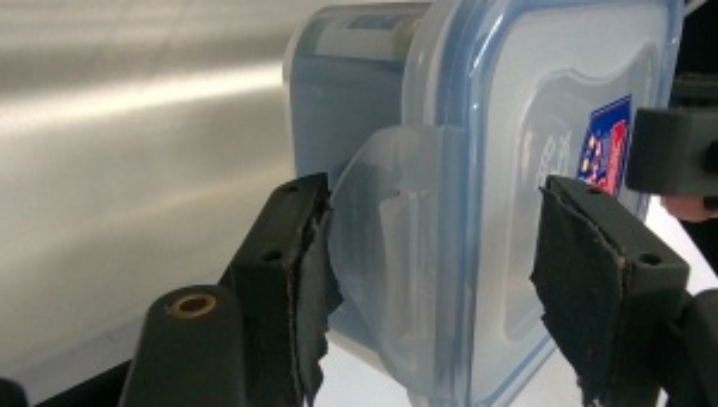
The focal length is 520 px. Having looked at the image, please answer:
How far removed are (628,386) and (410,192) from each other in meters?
0.046

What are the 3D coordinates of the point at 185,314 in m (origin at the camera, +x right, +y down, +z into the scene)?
(-0.022, 0.014, 0.069)

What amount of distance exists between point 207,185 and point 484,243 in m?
0.127

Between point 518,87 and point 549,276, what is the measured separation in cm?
3.6

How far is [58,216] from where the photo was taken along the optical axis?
0.159 metres

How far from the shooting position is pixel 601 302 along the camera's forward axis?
7.7 centimetres

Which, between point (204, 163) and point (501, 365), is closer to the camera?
point (501, 365)

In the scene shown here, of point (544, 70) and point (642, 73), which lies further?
point (642, 73)

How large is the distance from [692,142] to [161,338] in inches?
5.33

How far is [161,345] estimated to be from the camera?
2.48 inches

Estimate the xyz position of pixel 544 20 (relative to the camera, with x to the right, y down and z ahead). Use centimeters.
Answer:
(3.5, -3.4, 9.4)

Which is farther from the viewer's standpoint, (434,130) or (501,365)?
(501,365)

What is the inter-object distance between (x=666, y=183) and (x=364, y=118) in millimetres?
90

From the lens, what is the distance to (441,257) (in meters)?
0.090

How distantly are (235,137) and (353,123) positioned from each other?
116 millimetres

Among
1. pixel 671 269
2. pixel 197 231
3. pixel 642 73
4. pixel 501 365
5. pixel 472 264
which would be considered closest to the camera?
pixel 671 269

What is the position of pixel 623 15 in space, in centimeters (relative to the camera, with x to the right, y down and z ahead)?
(6.8, -4.8, 12.8)

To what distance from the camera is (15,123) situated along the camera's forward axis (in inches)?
6.49

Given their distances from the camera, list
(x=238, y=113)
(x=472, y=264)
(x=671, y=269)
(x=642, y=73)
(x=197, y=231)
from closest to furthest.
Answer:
(x=671, y=269)
(x=472, y=264)
(x=642, y=73)
(x=197, y=231)
(x=238, y=113)

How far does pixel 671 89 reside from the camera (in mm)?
183

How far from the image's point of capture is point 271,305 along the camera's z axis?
0.075m

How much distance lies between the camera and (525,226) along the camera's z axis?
0.109 metres

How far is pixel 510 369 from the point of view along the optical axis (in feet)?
0.416
